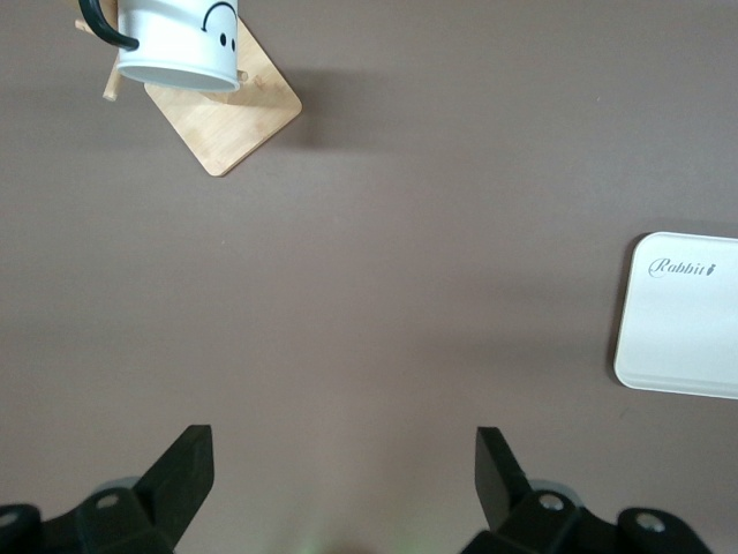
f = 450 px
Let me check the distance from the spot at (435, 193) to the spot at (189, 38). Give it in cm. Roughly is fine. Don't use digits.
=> thirty-seven centimetres
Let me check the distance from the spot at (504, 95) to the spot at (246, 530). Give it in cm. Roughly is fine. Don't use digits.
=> seventy-five centimetres
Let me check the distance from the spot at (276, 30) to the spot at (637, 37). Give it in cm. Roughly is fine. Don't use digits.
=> forty-seven centimetres
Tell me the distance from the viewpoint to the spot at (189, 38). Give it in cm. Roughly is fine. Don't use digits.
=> thirty-three centimetres
